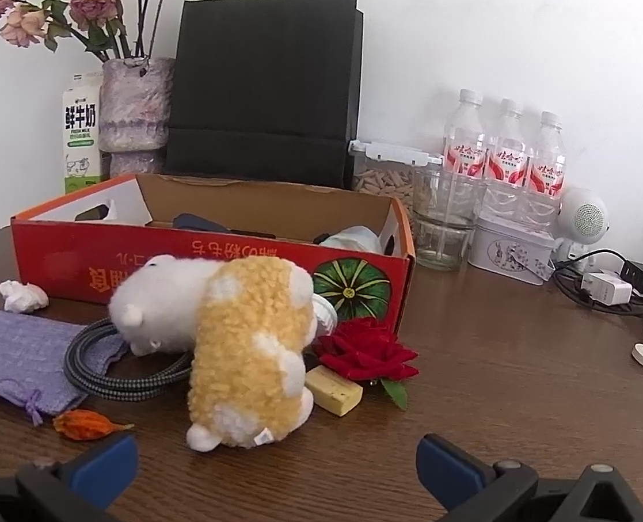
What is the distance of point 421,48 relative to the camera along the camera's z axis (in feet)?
1.89

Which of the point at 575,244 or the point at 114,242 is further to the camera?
the point at 575,244

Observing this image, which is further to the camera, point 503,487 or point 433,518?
point 433,518

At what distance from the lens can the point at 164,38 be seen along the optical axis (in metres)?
0.63

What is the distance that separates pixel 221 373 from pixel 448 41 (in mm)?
590

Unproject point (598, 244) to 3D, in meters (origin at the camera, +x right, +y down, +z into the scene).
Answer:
(0.437, -0.046, 0.574)

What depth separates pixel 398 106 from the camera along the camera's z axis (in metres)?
0.61

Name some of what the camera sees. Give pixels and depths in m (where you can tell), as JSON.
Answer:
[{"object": "plush toy", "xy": [242, 346], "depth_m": 0.188}, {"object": "bench", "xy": [507, 410], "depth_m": 0.248}, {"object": "red box", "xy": [251, 244]}]

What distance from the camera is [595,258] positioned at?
1.864 ft

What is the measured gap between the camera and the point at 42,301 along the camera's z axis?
11.49 inches

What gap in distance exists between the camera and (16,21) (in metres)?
0.43

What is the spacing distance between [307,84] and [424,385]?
15.92 inches

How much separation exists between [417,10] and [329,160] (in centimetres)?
28.8

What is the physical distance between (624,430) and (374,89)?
0.54m

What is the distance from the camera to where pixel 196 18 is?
0.52 metres

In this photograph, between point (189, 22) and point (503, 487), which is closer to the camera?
point (503, 487)

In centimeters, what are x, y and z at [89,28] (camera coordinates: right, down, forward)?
(-33.9, -38.2, 52.4)

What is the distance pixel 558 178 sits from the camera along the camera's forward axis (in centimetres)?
53.9
